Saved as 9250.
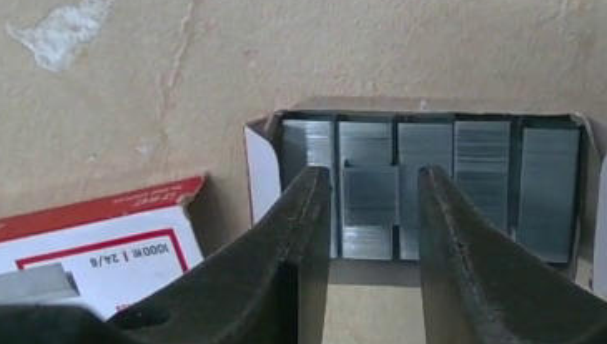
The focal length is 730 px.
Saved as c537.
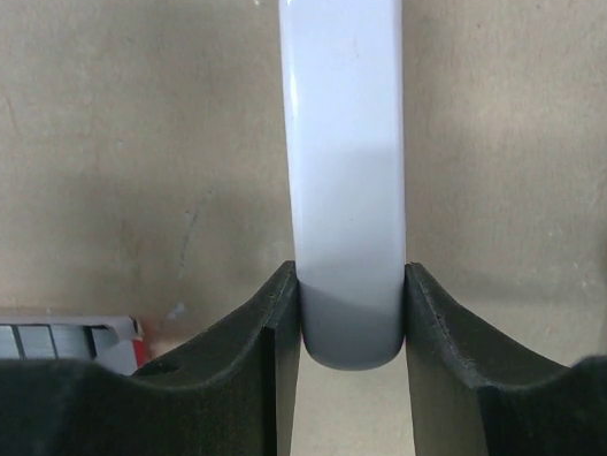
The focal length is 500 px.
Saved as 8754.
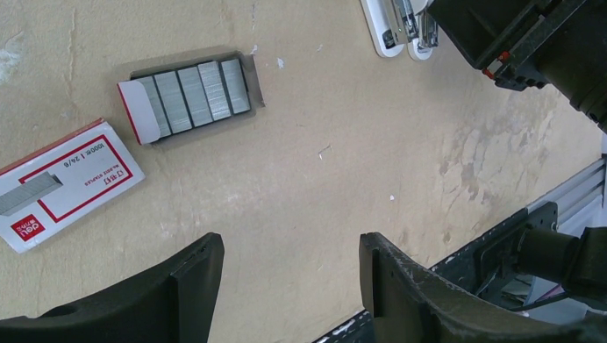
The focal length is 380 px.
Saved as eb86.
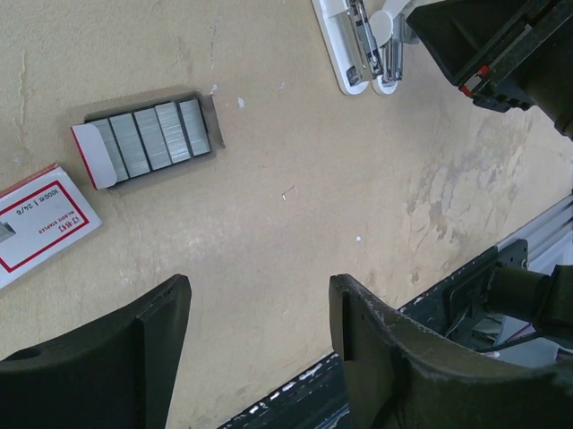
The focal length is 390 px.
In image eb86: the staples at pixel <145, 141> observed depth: 22 cm
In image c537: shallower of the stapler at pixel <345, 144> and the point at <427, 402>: The point at <427, 402>
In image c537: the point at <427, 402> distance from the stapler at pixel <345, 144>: 6 cm
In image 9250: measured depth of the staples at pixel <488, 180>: 16 cm
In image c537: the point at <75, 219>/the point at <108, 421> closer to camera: The point at <108, 421>
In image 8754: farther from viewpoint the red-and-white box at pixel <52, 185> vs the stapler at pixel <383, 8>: The stapler
